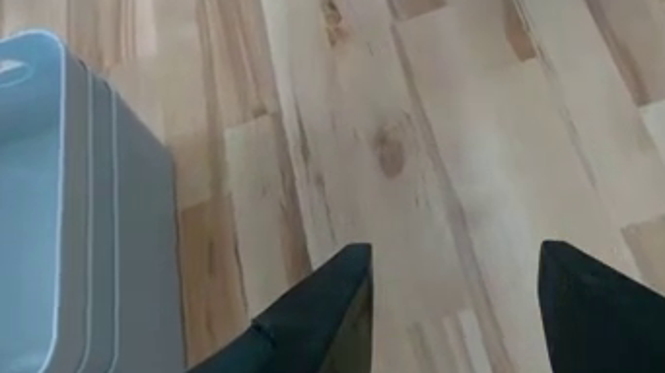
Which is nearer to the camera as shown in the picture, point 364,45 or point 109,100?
point 109,100

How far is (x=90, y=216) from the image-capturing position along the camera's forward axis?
12.87 inches

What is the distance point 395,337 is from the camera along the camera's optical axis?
1.186 feet

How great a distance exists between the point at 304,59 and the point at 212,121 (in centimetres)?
7.8

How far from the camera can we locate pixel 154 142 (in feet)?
1.396

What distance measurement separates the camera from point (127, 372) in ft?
1.086

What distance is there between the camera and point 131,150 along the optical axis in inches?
15.34

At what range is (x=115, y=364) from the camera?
32.0cm

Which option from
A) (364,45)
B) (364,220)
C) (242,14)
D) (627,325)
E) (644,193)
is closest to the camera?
(627,325)

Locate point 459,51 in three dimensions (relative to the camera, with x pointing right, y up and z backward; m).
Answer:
(0.087, 0.092, -0.419)

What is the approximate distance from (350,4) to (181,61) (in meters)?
0.134

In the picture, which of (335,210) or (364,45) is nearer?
(335,210)

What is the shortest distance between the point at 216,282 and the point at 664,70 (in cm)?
31.1

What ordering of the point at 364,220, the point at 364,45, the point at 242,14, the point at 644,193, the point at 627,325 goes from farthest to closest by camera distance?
the point at 242,14 > the point at 364,45 > the point at 364,220 > the point at 644,193 > the point at 627,325

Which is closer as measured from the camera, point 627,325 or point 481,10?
point 627,325

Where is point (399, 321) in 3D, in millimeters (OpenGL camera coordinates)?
(39, -78, -364)

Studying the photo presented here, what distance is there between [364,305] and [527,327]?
0.278m

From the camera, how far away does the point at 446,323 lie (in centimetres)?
35.5

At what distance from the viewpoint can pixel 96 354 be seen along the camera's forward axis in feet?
1.000

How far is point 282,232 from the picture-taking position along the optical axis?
1.339ft

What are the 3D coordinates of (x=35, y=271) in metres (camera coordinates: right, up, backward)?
(-0.178, -0.051, -0.405)

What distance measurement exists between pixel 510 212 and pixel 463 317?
68 millimetres

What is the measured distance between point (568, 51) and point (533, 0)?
4.8cm
